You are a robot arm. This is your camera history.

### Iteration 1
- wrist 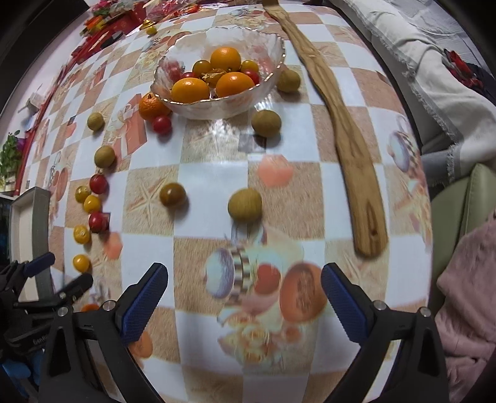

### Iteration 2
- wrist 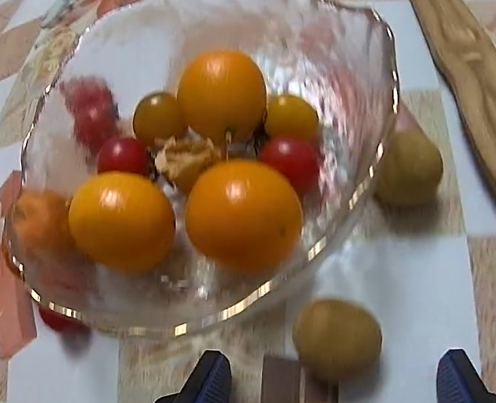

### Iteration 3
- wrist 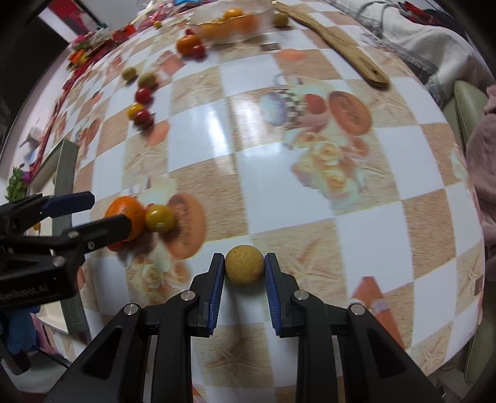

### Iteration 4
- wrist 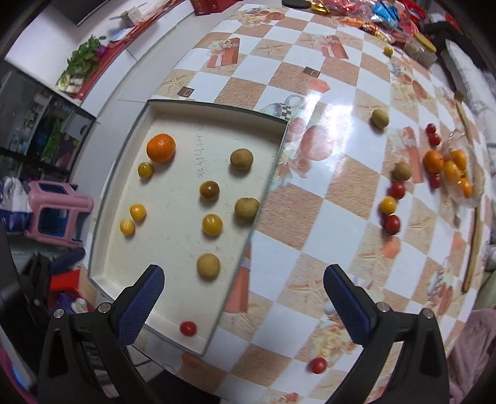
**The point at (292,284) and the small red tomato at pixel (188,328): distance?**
13.8 cm.

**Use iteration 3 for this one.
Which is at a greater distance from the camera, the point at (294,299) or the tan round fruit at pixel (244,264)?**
The tan round fruit at pixel (244,264).

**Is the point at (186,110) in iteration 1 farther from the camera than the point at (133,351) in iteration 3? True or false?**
True.

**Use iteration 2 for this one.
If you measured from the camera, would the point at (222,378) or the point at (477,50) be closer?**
The point at (222,378).

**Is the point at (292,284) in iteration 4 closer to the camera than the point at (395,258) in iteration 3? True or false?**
False.

